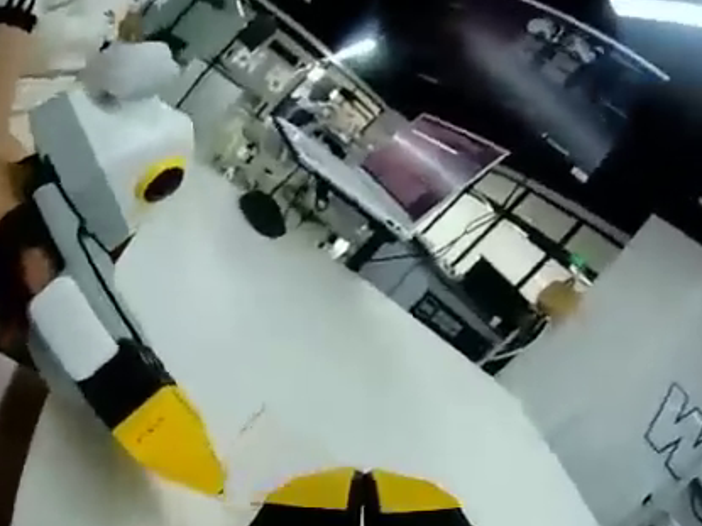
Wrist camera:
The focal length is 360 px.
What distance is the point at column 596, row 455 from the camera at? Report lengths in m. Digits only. 1.86
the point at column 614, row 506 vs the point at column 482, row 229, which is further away point at column 482, row 229
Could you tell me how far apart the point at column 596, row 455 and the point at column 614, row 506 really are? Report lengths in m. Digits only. 0.44
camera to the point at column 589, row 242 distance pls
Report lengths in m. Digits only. 3.39
